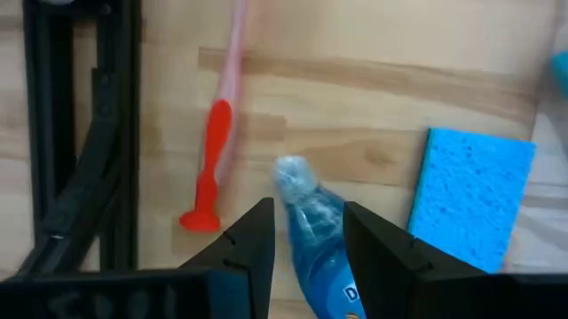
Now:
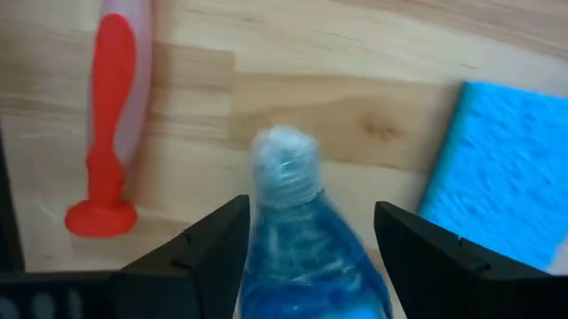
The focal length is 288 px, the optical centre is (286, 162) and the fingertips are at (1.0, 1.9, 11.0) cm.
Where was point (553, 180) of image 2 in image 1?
[495, 189]
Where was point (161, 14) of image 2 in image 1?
[244, 97]
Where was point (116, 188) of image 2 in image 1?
[213, 200]
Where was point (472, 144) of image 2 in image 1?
[435, 166]
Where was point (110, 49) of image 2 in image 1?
[218, 118]
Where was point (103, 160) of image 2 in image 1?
[206, 182]
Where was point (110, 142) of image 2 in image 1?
[212, 170]
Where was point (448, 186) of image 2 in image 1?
[425, 194]
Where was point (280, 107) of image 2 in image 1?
[313, 148]
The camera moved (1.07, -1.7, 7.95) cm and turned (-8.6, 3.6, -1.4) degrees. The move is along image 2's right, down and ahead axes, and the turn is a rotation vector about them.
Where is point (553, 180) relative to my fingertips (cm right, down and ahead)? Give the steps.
Match in image 1: (495, 189)
Lens distortion: small
Corrected for the turn = (495, 189) rotated by (8.6, -3.6, 1.4) degrees = (468, 150)
Shift in x = 468 - 553 = -85 px
Pixels from centre = 468 - 286 = 182 px
Depth = (focal length * move right - pixels from centre * move ahead) / shift = (288 * 1.07 - 182 * 7.95) / (-85) = (308.16 - 1446.9) / (-85) = -1138.74 / (-85) = 13.4 cm
Right of the camera: about 12.6 cm
Down from the camera: about 0.8 cm
From the fingertips = (right, down, depth) - fingertips = (12.6, 0.8, 13.4) - (1.0, 1.9, 11.0) = (11.6, -1.1, 2.4) cm
Between the fingers? no
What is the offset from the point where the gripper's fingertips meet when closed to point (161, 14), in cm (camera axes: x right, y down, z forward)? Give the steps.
Match in image 1: (244, 97)
Lens distortion: small
Corrected for the turn = (244, 97) rotated by (8.6, -3.6, 1.4) degrees = (225, 47)
Shift in x = 225 - 161 = 64 px
Pixels from centre = 225 - 286 = -61 px
Depth = (focal length * move right - pixels from centre * move ahead) / shift = (288 * 1.07 - (-61) * 7.95) / 64 = (308.16 - (-484.95)) / 64 = 793.11 / 64 = 12.4 cm
Right of the camera = (x - centre x) * depth / focal length = (161 - 286) * 12.4 / 288 = -5.4 cm
Down from the camera = (y - centre y) * depth / focal length = (14 - 162) * 12.4 / 288 = -6.4 cm
From the fingertips = (right, down, depth) - fingertips = (-5.4, -6.4, 12.4) - (1.0, 1.9, 11.0) = (-6.4, -8.3, 1.4) cm
Between the fingers? no
